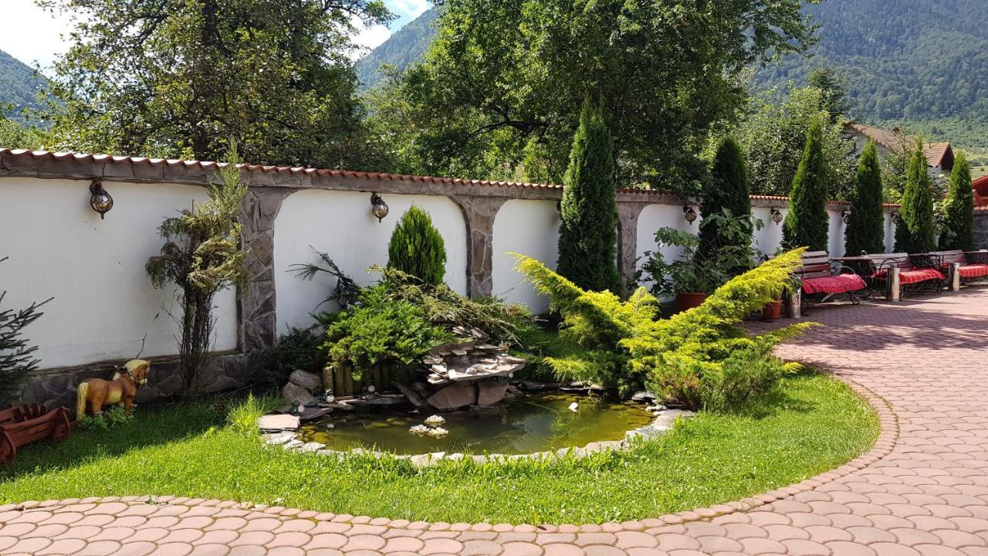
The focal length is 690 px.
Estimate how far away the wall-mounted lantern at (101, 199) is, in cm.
651.2
